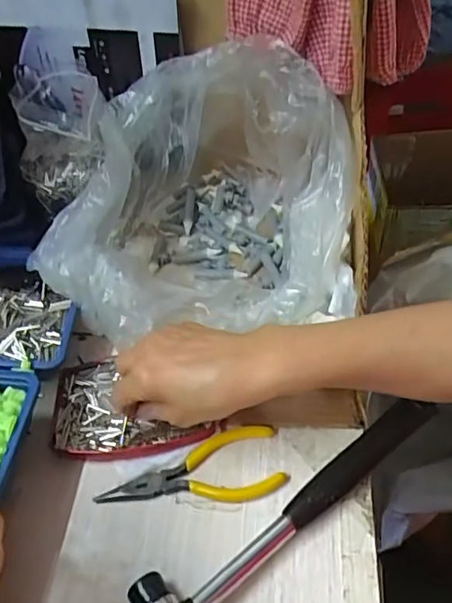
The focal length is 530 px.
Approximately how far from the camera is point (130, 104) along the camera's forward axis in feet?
1.527

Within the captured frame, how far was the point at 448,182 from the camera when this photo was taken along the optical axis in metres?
1.106

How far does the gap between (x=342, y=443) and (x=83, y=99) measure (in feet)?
1.342

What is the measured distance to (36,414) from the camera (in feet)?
1.381

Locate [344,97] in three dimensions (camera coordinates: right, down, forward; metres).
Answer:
(0.090, -0.154, 0.394)

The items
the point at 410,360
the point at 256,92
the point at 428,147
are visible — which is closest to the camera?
the point at 410,360

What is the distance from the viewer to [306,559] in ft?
1.098

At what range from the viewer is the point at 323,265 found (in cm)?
40.5

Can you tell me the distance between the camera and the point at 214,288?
45.0 centimetres

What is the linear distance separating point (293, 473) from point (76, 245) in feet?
0.752

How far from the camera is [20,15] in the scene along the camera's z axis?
46.1cm

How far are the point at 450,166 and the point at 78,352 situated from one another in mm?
900

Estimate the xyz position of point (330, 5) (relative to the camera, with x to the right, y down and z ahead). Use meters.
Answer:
(0.077, -0.217, 0.379)

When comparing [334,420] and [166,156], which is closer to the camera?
[334,420]

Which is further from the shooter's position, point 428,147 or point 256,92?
point 428,147

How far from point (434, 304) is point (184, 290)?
0.635 feet

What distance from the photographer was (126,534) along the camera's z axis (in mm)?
360

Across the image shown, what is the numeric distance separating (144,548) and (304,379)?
15.3cm

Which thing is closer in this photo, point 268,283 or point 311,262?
point 311,262

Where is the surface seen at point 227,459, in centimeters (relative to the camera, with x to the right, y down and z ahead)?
(0.1, 11.1, 38.0)

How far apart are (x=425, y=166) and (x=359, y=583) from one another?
919 mm

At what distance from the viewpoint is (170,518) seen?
363 millimetres

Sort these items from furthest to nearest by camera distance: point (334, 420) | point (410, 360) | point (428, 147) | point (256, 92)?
point (428, 147) → point (256, 92) → point (334, 420) → point (410, 360)
